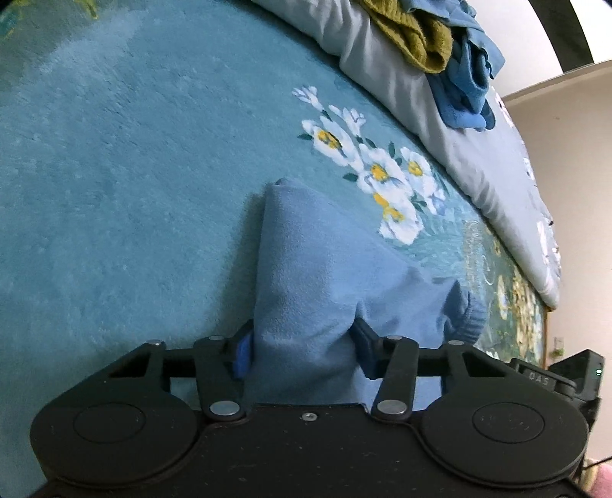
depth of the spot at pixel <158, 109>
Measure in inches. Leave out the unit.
5.9
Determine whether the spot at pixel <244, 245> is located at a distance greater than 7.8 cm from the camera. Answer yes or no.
Yes
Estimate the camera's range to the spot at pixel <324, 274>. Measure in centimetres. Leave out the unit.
14.9
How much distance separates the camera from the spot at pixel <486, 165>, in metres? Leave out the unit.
0.405
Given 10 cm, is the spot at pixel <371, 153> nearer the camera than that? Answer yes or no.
No
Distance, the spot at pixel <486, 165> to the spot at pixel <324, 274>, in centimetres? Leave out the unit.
42.1
